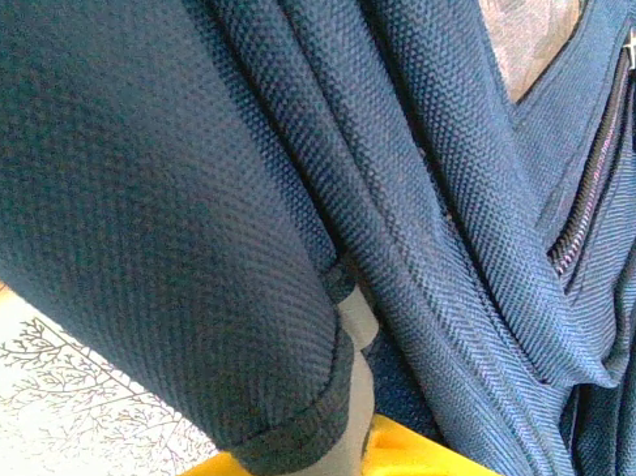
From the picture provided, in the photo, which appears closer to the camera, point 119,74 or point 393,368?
point 119,74

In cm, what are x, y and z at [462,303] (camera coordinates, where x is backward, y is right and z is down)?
(-9.9, 2.8, 1.3)

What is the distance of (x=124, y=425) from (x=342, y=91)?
0.11 metres

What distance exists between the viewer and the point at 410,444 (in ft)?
0.25

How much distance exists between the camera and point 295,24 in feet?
0.24

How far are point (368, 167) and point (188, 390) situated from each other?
44 millimetres

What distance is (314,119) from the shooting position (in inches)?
3.00

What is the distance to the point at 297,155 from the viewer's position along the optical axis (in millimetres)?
78

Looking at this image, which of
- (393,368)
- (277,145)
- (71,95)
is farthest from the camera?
(393,368)

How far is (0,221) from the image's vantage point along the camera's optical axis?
51 mm

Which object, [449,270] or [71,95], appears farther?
[449,270]

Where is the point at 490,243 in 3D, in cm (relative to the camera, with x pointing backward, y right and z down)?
(-10.3, 3.5, 0.1)

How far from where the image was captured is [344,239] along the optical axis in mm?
83

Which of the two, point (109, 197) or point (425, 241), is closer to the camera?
point (109, 197)

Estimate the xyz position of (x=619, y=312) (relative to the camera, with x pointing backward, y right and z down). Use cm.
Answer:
(-16.1, 9.8, 2.4)

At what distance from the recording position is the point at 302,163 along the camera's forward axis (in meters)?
0.08

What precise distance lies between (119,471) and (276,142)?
4.46 inches

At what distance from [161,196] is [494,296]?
79mm

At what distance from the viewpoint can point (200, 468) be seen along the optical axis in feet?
0.23

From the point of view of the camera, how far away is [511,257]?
105mm

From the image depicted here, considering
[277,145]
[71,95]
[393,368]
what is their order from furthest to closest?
[393,368] → [277,145] → [71,95]

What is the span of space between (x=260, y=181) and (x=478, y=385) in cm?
6.6
